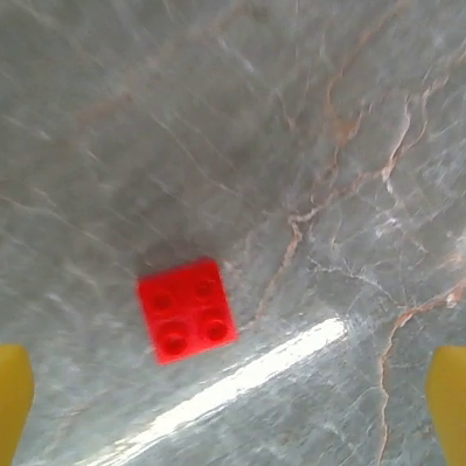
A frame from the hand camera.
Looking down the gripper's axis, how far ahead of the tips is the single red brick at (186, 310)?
6.6 centimetres
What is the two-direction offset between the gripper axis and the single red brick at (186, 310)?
1.6 centimetres to the left; 4.0 centimetres down
